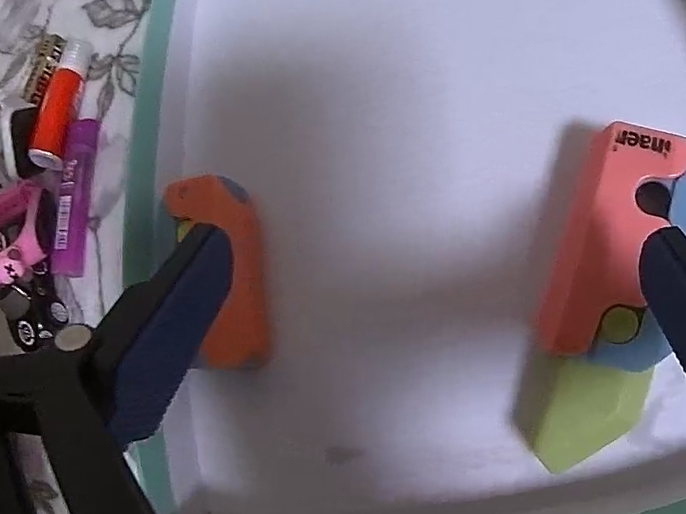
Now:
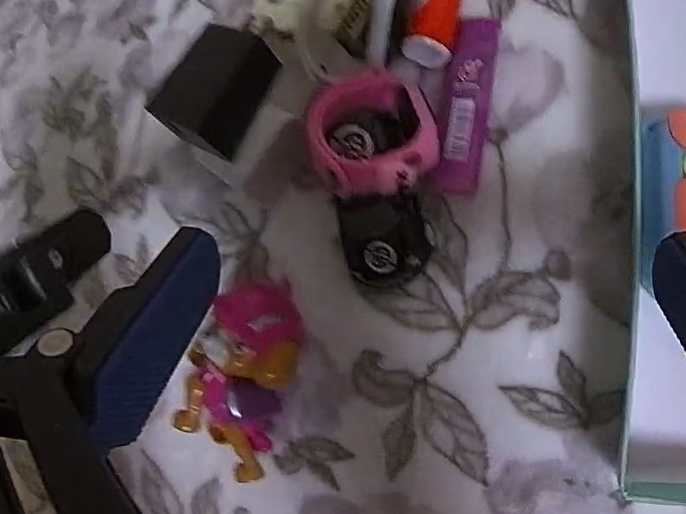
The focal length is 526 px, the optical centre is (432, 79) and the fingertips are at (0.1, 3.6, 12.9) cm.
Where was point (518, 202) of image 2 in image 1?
[108, 275]
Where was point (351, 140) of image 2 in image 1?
out of view
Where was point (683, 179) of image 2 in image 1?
[172, 248]
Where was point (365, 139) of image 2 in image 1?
[2, 241]
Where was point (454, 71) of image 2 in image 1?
[64, 172]
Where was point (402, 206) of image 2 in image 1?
[30, 290]
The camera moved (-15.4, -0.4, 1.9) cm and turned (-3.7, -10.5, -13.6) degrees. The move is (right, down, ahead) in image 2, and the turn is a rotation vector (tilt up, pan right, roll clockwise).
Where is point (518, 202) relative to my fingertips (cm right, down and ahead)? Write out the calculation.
In image 1: (108, 275)
Lens distortion: too large to triangulate
Depth by eye ≈ 19.6 cm
Right of the camera ≈ 3.3 cm
Down from the camera ≈ 4.8 cm
Offset = (right, down, depth) − fingertips = (3.3, 4.8, 19.6) − (0.1, 3.6, 12.9) = (3.2, 1.2, 6.7) cm
Would the fingertips close on that exact spot? no
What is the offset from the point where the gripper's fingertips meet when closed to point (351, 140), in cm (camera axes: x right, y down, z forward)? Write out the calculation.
In image 1: out of view, so can't triangulate
Depth by eye ≈ 20.0 cm
Right of the camera = (x − centre x) × depth / focal length = (351 − 432) × 20.0 / 526 = -3.1 cm
Down from the camera = (y − centre y) × depth / focal length = (140 − 79) × 20.0 / 526 = 2.3 cm
Offset = (right, down, depth) − fingertips = (-3.1, 2.3, 20.0) − (0.1, 3.6, 12.9) = (-3.2, -1.3, 7.1) cm
Would the fingertips close on that exact spot? no
